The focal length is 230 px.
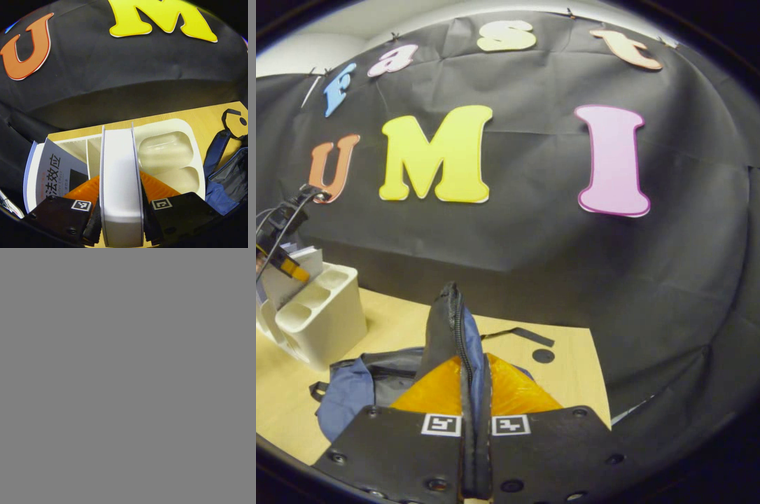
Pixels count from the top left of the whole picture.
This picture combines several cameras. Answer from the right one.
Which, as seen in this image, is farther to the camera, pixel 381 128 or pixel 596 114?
pixel 381 128

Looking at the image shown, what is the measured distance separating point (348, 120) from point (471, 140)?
1.908ft

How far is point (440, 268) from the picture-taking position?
600 millimetres

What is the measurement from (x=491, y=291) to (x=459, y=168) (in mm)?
367

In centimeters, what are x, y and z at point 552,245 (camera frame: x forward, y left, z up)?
(51.8, -10.0, 1.9)

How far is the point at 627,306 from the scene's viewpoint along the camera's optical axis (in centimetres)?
52.6

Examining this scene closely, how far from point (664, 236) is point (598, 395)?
417 millimetres

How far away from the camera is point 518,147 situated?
490mm

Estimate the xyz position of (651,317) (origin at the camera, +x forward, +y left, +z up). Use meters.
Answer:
(0.497, -0.385, -0.176)

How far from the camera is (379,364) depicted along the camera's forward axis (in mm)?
339

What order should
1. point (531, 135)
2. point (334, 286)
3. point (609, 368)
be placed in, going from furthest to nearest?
point (609, 368) → point (531, 135) → point (334, 286)

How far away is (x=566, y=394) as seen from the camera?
368 mm

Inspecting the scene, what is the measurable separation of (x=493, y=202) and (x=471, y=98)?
349 mm

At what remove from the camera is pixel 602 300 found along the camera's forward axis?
1.802 ft

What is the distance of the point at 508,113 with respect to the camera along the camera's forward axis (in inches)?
18.82

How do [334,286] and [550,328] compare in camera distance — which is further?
[550,328]

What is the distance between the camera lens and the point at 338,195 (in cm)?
64.6
